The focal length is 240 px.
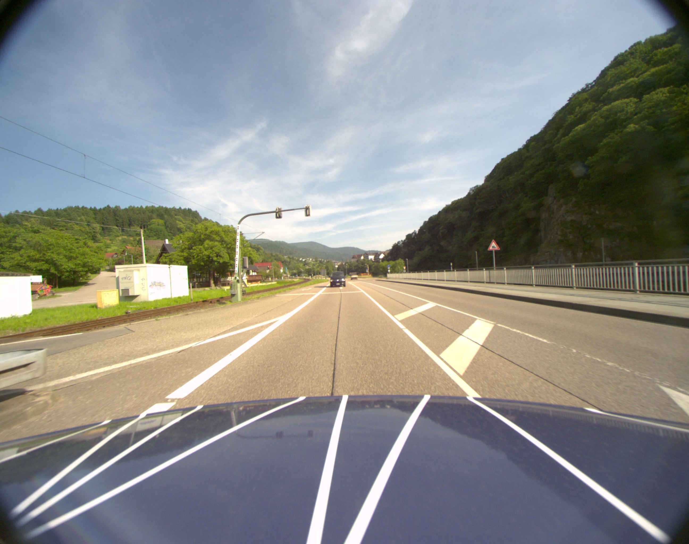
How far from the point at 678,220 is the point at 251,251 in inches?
3494

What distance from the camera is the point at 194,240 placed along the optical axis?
41977 millimetres

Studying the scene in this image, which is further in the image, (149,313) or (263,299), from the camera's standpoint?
(263,299)

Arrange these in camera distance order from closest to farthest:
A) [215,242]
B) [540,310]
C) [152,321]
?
1. [540,310]
2. [152,321]
3. [215,242]

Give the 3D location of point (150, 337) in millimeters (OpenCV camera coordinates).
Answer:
(-5898, 1878, 7289)

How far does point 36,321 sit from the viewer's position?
11420mm

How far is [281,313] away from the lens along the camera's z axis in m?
10.8

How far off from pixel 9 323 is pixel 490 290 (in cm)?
2467

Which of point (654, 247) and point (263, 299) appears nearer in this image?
point (263, 299)

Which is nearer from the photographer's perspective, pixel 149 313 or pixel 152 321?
pixel 152 321

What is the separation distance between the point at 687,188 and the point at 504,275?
55750mm

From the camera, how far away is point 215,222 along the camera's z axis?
4245 cm

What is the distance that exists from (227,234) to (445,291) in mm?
38560

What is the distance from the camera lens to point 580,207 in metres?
66.4

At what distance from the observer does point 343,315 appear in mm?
9511

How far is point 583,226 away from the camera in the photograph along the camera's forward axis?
6355 centimetres

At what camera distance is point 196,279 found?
4818 cm

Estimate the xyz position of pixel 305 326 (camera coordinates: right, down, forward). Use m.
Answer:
(-1.32, 1.69, 7.86)

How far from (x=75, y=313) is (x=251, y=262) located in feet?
126

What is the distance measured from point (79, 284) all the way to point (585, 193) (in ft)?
423

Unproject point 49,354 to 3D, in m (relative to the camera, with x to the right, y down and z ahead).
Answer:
(-7.18, 1.92, 5.86)

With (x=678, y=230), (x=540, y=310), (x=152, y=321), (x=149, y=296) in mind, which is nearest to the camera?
(x=540, y=310)

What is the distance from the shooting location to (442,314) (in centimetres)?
892
